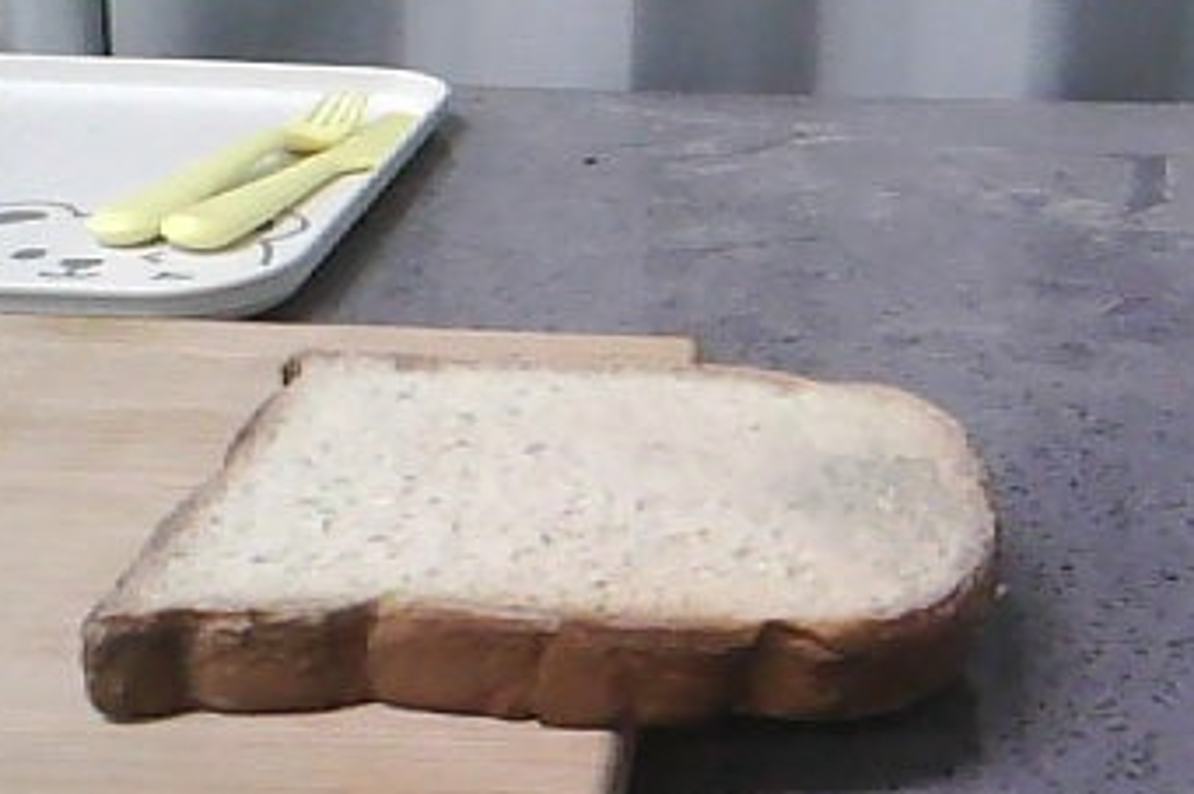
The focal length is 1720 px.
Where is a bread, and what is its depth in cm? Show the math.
Pixel: (572, 547)
Endpoints: (153, 535), (997, 548)
Size in pixels = √((997 - 153)² + (548 - 535)²) = 844 px
True size ≈ 13.7 cm
Depth = focal length · true size / size in pixels = 1720 · 13.7 / 844 = 27.9 cm
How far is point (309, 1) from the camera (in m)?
0.76
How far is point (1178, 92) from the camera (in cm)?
74.7
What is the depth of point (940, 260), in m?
0.53
